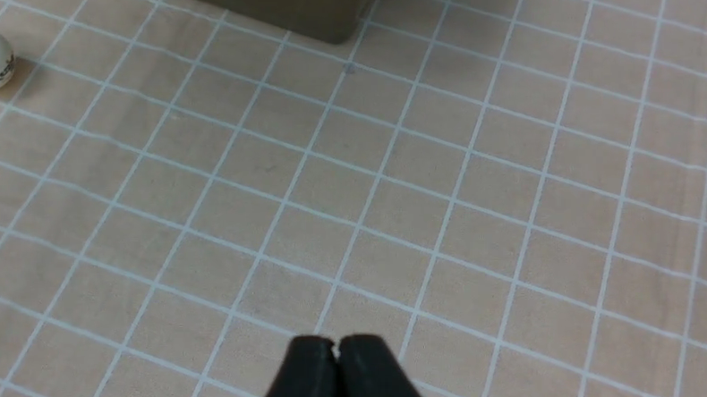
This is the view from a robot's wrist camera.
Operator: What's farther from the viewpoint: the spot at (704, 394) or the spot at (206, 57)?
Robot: The farther one is the spot at (206, 57).
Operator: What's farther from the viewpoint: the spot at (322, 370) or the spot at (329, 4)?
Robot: The farther one is the spot at (329, 4).
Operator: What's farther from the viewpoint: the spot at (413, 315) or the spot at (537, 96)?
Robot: The farther one is the spot at (537, 96).
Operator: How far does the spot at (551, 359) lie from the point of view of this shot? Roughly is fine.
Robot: 46 centimeters or so.
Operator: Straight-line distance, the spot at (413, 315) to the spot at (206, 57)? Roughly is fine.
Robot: Close to 23 centimeters.
